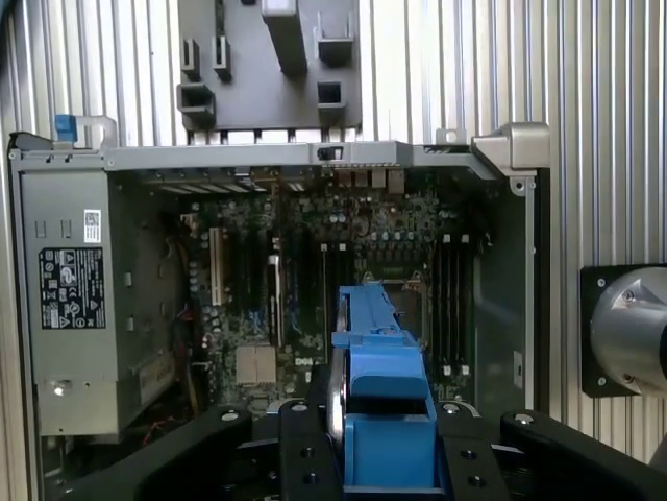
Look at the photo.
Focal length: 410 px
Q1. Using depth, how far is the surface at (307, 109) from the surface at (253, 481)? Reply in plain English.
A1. The distance separating the surface at (307, 109) and the surface at (253, 481) is roughly 427 mm.

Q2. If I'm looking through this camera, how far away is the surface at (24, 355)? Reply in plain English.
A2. The distance from the camera to the surface at (24, 355) is 323 mm.

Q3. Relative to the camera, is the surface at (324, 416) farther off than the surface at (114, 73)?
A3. No

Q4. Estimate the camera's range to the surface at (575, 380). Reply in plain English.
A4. The surface at (575, 380) has a depth from the camera of 507 mm.

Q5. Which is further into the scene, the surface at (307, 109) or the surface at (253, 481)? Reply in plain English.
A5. Between the surface at (253, 481) and the surface at (307, 109), the one that lies farther from the camera is the surface at (307, 109).

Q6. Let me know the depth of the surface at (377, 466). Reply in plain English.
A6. From the look of it, the surface at (377, 466) is 97 mm from the camera.

